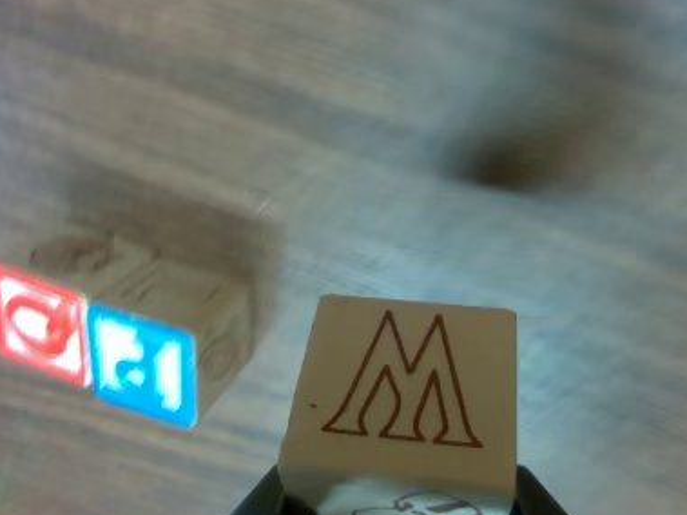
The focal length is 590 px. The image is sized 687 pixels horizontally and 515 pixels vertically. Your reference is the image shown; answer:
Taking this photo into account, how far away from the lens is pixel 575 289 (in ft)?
0.44

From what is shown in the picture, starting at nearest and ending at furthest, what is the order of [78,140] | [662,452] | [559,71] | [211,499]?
[559,71] < [662,452] < [78,140] < [211,499]

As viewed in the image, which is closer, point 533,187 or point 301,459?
point 301,459

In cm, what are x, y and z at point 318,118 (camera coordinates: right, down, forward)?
(-0.6, -3.2, 14.0)

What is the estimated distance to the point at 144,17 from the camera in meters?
0.14

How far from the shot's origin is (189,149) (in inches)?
6.13

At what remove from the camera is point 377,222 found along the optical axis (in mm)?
146

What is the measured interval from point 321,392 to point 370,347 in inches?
0.42

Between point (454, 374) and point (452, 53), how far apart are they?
7.1cm

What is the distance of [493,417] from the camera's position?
0.08 m

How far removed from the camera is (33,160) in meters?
0.17

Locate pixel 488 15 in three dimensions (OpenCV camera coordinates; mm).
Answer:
(29, -49, 118)

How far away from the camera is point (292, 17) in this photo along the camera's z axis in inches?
5.20

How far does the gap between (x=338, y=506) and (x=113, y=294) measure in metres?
0.09

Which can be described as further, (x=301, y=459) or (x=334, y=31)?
(x=334, y=31)

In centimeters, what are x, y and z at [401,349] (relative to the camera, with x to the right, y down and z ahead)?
(0.9, 1.4, 9.2)

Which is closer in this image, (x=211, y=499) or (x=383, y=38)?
(x=383, y=38)

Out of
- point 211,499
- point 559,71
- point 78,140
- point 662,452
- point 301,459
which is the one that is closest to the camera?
point 301,459

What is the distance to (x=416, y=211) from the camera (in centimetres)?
14.1

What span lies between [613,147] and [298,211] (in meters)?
0.08

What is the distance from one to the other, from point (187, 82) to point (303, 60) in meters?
0.03

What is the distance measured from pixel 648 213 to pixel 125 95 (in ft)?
0.42

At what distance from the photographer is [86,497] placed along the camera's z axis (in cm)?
24.3
